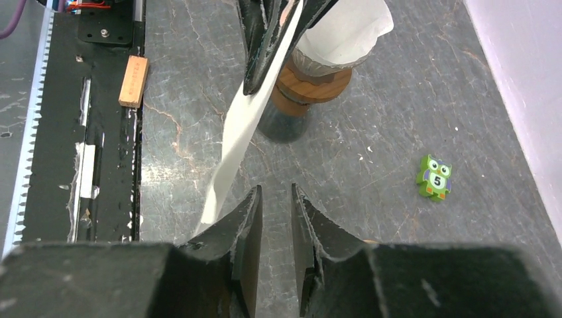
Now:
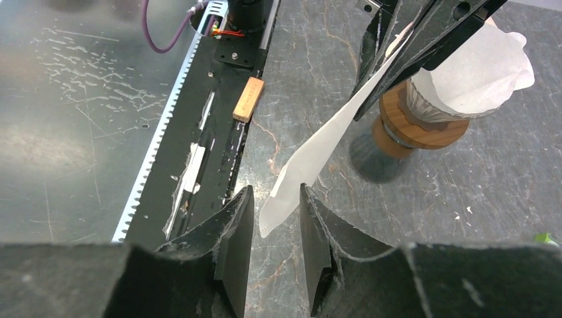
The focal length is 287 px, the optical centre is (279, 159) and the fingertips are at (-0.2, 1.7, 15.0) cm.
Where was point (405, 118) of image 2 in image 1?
[294, 76]
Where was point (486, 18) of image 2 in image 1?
out of view
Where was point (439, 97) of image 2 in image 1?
[318, 51]
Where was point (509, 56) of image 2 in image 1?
[371, 3]
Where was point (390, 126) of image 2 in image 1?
[281, 86]
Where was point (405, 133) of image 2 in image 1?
[296, 91]
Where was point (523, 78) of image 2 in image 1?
[384, 23]
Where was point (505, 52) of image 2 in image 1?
[368, 0]
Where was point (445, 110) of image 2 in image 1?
[324, 63]
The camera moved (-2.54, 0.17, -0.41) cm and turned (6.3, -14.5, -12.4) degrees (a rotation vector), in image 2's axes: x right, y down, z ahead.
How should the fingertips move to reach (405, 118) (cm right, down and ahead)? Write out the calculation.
Match in image 1: (294, 76)
Lens distortion: small
With the camera's turn undone = (294, 76) rotated by (-6.3, 14.5, 12.4) degrees = (383, 119)
Disparity in x = 383 - 405 = -22 px
Pixels from centre = 383 - 279 = 104 px
Depth = (focal length * move right - pixels from centre * move ahead) / disparity = (287 * (-2.54) - 104 * (-0.41)) / (-22) = (-728.98 - (-42.64)) / (-22) = -686.34 / (-22) = 31.2 cm
Right of the camera ~ 13.8 cm
Down from the camera ~ -4.6 cm
Offset = (right, down, depth) - fingertips = (13.8, -4.6, 31.2) - (-0.2, 1.7, 15.0) = (14.0, -6.3, 16.2) cm
Between the fingers? no
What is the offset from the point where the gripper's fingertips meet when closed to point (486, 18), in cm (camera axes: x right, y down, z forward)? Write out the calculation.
Match in image 1: out of view, so can't triangulate
Depth ~ 17.8 cm
Right of the camera ~ 12.9 cm
Down from the camera ~ -8.9 cm
Offset = (right, down, depth) - fingertips = (12.9, -8.9, 17.8) - (-0.2, 1.7, 15.0) = (13.1, -10.6, 2.8) cm
Between the fingers? no
